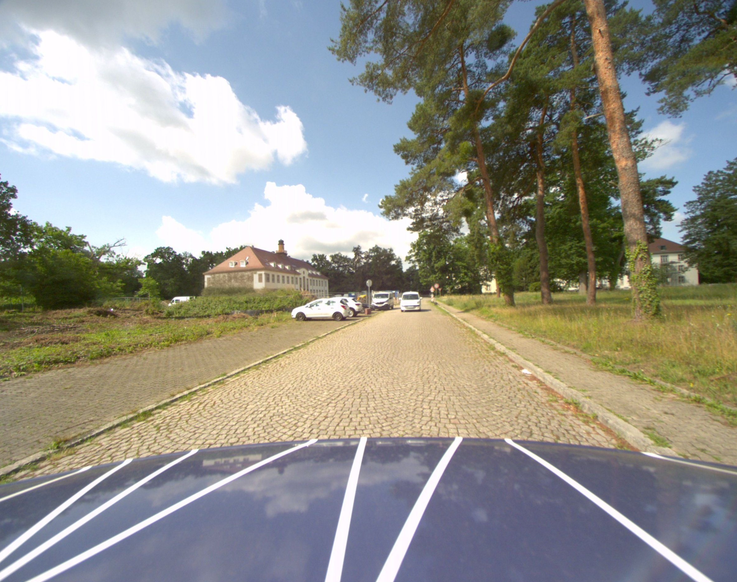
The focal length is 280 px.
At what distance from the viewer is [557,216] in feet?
148

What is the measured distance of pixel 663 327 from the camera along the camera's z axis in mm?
7656

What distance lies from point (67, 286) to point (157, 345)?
5202cm

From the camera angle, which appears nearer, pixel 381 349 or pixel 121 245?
pixel 381 349

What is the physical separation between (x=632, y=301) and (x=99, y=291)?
213 ft

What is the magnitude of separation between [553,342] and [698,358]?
311 cm

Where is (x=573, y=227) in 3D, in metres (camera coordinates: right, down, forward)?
(32.44, -9.89, 45.25)

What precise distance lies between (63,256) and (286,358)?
193ft

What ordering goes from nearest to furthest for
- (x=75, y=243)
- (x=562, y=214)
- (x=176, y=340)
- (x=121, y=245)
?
(x=176, y=340) < (x=562, y=214) < (x=75, y=243) < (x=121, y=245)

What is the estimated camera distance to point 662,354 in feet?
16.6

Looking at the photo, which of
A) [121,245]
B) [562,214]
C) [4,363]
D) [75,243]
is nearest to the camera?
[4,363]

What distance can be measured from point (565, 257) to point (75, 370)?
190 feet

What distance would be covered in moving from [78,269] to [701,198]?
124 metres

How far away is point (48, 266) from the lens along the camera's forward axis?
4240cm

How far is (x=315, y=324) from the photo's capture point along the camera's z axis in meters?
17.1

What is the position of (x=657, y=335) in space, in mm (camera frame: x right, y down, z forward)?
(6324, 988, 6233)

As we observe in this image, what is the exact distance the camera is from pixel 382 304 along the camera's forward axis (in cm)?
2953

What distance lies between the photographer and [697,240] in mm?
65419

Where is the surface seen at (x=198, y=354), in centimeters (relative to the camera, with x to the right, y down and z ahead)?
(-535, 201, 875)

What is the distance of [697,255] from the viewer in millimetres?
67211

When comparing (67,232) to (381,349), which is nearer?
(381,349)

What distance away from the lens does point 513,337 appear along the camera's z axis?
9.53 meters

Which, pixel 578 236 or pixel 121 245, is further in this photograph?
pixel 121 245
